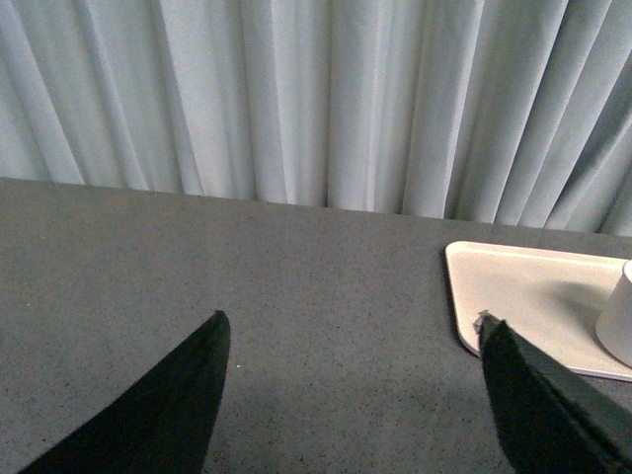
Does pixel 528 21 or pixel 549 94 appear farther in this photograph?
pixel 549 94

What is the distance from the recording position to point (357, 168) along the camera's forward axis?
64.1 cm

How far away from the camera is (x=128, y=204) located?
69.8 centimetres

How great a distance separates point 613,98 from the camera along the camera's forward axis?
52.4cm

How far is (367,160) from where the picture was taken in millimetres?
635

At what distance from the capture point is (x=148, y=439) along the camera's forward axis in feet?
0.205

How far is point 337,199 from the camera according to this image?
68.9cm

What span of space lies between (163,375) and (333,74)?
57.3 centimetres

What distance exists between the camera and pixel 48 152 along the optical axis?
0.705 metres

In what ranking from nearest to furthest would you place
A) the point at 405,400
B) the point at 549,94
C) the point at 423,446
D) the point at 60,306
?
the point at 423,446
the point at 405,400
the point at 60,306
the point at 549,94

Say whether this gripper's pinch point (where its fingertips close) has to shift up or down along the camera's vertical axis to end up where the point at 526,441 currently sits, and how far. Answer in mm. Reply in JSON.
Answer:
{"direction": "down", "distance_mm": 19}

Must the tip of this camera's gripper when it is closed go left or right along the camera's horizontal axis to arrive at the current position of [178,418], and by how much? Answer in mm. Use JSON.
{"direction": "left", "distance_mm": 34}

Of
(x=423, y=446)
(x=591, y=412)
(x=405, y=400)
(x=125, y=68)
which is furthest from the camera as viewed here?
(x=125, y=68)

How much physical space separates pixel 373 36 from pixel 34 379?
0.553 m

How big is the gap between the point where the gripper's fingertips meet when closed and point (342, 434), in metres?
0.265

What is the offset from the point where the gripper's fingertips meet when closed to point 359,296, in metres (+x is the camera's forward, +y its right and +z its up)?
(0.384, 0.046, -0.045)

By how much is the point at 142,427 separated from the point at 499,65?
0.618m

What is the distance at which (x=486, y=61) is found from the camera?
1.780 feet

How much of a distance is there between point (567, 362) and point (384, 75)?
0.437 meters

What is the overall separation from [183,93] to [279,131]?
0.156 m

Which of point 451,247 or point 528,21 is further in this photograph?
point 451,247

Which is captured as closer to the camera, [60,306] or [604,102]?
[60,306]

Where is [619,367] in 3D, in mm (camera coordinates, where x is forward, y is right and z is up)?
(393, 306, -126)

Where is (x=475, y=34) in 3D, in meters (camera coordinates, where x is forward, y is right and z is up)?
(0.499, 0.204, 0.267)

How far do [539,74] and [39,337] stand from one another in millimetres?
670

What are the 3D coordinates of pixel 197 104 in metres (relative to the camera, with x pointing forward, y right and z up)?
(0.620, -0.186, 0.219)

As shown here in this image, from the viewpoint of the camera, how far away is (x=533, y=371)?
0.251ft
